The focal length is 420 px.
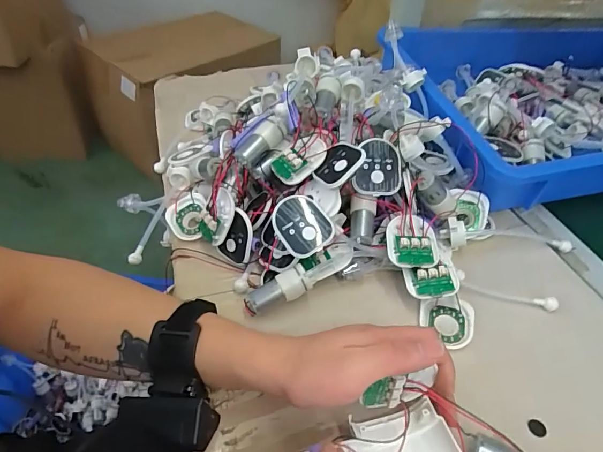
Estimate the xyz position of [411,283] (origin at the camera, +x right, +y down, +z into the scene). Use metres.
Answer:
(0.106, 0.055, 0.402)

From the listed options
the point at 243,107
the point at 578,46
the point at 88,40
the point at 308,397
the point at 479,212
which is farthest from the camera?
the point at 88,40

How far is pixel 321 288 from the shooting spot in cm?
42.7

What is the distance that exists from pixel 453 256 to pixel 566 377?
152 mm

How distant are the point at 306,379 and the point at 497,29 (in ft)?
2.504

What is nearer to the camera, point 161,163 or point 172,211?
point 172,211

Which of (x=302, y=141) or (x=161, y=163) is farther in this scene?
(x=161, y=163)

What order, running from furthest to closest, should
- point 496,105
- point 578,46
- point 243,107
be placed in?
point 578,46 → point 243,107 → point 496,105

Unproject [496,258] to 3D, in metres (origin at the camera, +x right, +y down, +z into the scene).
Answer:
(0.214, 0.036, 0.459)

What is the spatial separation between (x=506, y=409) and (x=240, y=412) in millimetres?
214

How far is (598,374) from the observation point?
0.360 m

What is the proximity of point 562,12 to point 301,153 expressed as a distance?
2.521ft

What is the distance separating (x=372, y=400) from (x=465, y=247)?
24.2 centimetres

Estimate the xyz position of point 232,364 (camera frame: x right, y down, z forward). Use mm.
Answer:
(-49, 99, 296)

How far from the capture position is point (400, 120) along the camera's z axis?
481mm

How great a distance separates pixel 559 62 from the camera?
76.7 centimetres

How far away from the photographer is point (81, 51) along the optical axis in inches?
66.57

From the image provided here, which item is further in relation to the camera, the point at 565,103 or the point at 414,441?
the point at 565,103

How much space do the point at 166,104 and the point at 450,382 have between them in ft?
2.050

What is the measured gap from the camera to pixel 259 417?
32.9 centimetres

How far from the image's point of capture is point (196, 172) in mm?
497

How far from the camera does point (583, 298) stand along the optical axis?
0.423m

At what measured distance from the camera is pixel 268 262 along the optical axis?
0.426 metres
